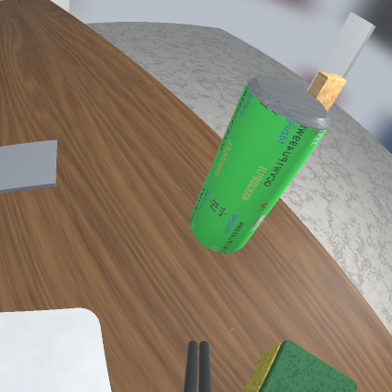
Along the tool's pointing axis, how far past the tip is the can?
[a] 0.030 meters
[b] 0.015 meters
b
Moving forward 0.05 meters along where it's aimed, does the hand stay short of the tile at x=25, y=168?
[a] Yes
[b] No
a
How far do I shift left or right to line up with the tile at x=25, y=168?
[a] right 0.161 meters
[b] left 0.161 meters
b
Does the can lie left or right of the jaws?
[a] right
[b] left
a
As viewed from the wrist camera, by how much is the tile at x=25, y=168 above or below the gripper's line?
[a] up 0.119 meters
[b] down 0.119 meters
a
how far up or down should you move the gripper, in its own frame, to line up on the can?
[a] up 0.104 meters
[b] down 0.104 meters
a
